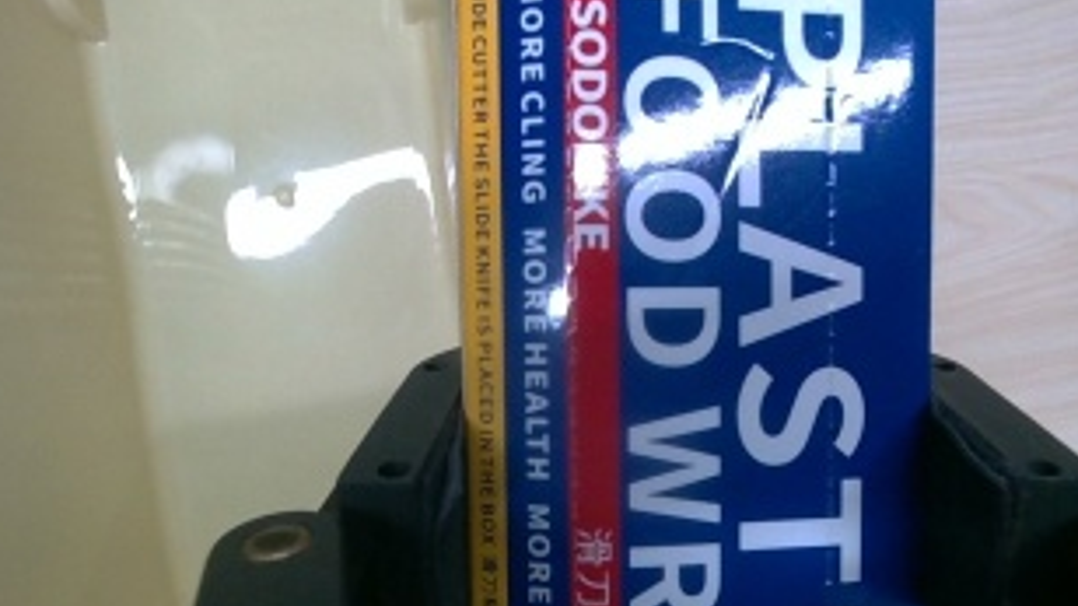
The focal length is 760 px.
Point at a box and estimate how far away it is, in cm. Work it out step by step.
Location: (694, 68)
Edge pixels: (467, 353), (925, 353)
Size in pixels = 925 - 467 = 458 px
Actual size ~ 5.2 cm
Distance = focal length * actual size / size in pixels = 760 * 5.2 / 458 = 8.6 cm
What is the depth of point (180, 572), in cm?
33.2
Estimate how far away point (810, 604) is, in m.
0.086
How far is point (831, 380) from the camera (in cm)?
8.5
